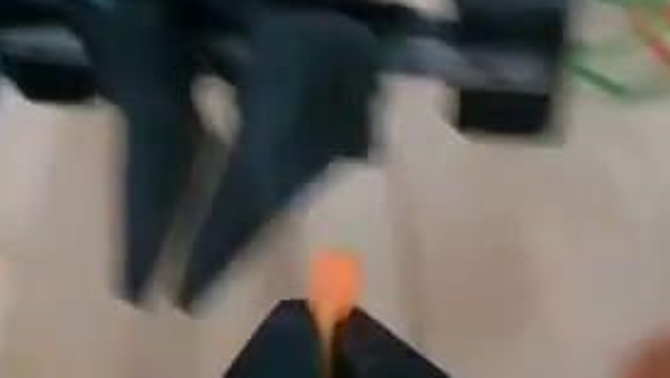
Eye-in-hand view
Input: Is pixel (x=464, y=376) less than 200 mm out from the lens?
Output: no
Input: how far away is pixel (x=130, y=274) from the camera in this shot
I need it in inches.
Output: 7.6 in.
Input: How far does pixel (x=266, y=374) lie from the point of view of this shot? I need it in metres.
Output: That's 0.079 m.
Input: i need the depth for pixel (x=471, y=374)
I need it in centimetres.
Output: Roughly 30.4 cm from the viewpoint.
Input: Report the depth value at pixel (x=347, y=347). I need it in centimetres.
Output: I'd estimate 8.9 cm.
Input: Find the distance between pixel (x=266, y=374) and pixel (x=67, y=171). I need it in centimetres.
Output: Looks like 35.5 cm.
